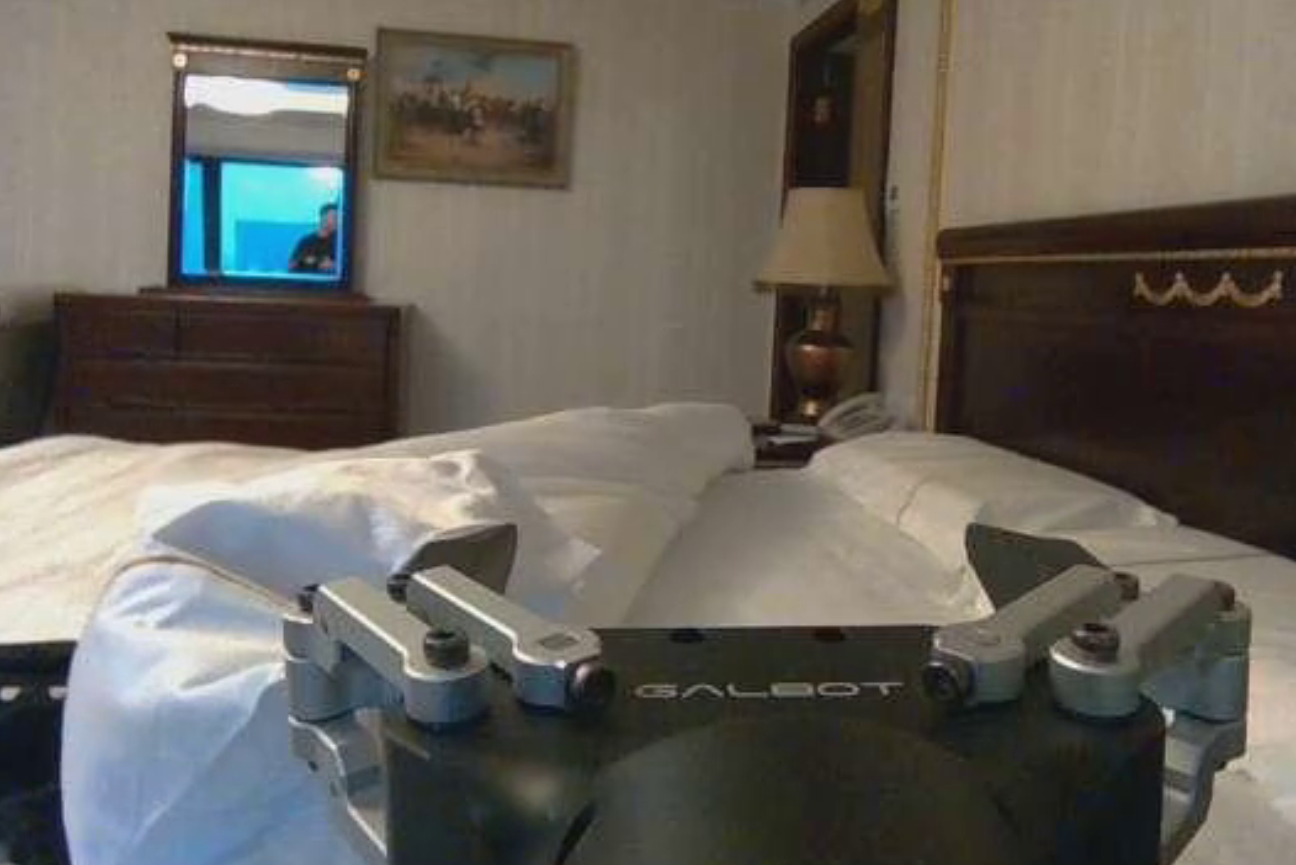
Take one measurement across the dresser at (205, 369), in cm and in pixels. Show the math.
Real span ≈ 112.3 cm
Edges: (58, 366), (401, 374)
Span in the image = √((401 - 58)² + (374 - 366)²) = 343 px
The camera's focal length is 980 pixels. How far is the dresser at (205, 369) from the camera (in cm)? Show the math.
Depth = focal length × real span / span in the image = 980 × 112.3 / 343 = 320.9 cm
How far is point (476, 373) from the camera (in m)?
4.006
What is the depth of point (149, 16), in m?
3.708
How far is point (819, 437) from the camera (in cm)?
263.7
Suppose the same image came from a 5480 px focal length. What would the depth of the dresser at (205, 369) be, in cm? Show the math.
Depth = focal length × real span / span in the image = 5480 × 112.3 / 343 = 1794.2 cm
